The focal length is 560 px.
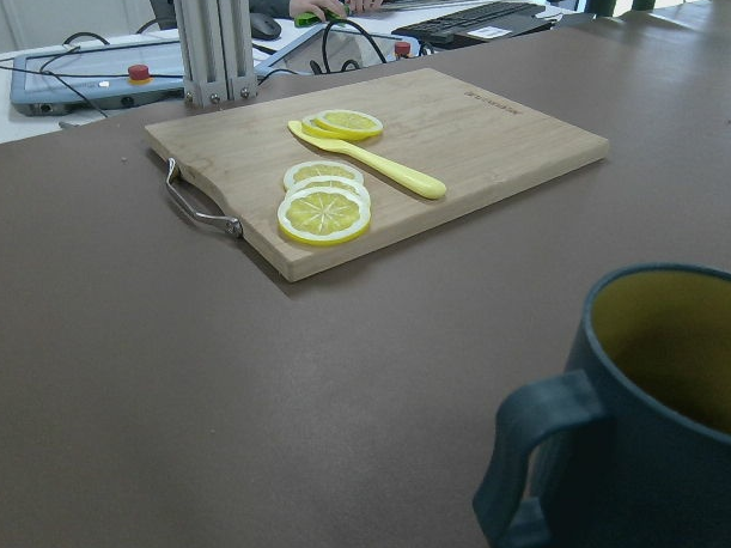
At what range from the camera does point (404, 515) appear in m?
0.218

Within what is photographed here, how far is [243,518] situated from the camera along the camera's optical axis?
0.707 ft

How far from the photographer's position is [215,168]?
1.353ft

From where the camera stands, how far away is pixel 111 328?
29.8cm

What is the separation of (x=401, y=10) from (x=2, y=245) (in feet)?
4.160

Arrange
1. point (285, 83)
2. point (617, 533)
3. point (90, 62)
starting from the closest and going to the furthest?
point (617, 533)
point (285, 83)
point (90, 62)

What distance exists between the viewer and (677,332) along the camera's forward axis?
20.6 cm

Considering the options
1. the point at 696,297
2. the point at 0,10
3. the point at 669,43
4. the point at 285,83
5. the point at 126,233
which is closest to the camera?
the point at 696,297

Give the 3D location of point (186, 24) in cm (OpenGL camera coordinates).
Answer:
(-16.1, 22.4, -50.0)

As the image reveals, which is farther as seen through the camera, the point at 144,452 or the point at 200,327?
the point at 200,327

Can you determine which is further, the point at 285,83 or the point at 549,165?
the point at 285,83

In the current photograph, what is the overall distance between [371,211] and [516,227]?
0.106m

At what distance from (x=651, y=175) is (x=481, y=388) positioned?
304 millimetres

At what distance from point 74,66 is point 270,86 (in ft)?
1.537

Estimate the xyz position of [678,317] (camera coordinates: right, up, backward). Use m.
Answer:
(0.115, -0.016, -0.203)

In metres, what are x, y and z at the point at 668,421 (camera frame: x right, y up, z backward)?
(0.078, -0.038, -0.143)

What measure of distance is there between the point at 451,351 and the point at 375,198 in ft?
0.449

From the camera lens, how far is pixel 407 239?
376 millimetres

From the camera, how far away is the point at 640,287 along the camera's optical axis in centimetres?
19.5

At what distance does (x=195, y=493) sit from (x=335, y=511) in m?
0.057

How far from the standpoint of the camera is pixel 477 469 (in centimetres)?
23.7

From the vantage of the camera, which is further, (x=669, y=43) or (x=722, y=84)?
(x=669, y=43)

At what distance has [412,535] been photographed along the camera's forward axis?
8.36 inches
